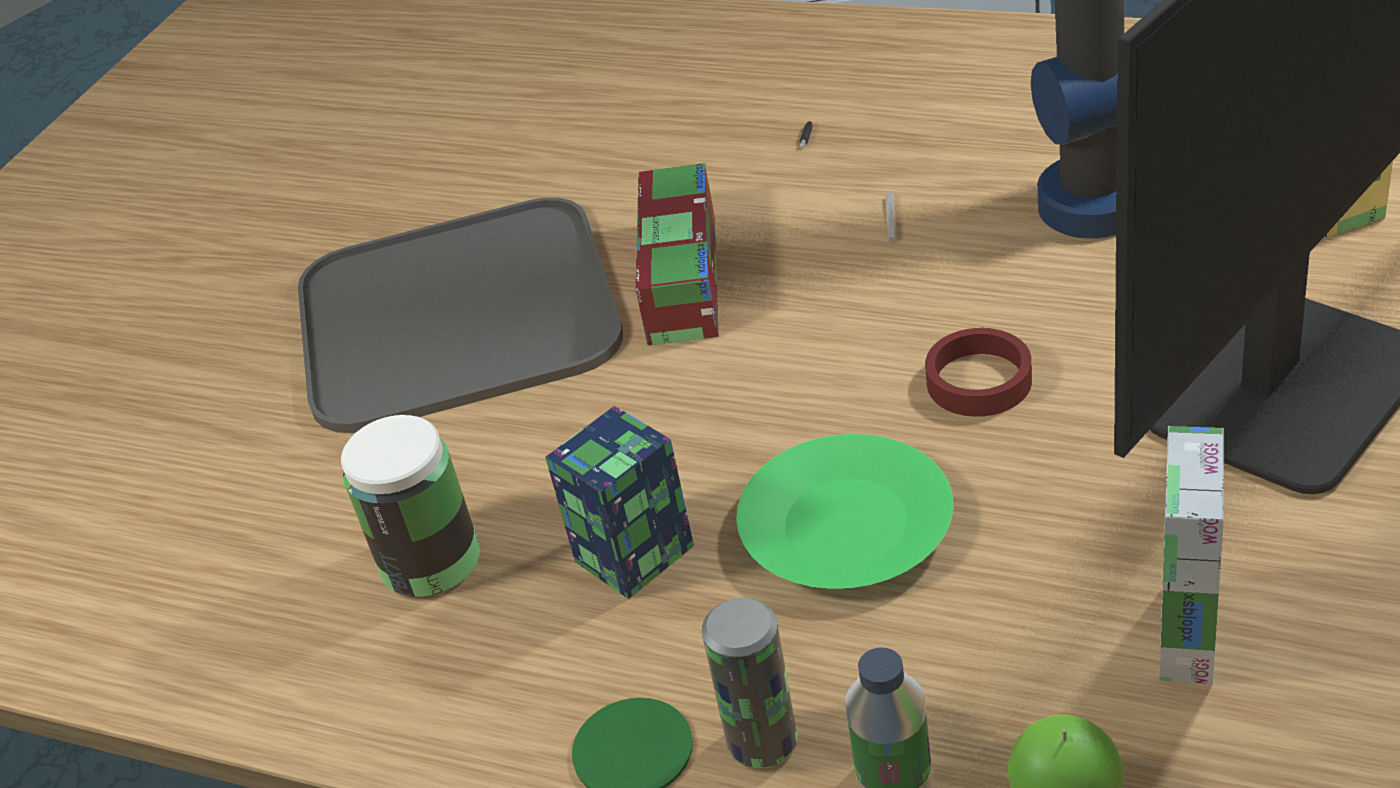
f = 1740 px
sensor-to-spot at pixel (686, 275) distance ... 5.3 feet
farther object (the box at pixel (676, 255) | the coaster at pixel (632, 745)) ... the box
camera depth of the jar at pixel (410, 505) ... 4.5 feet
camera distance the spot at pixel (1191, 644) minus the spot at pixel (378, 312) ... -1.7 feet
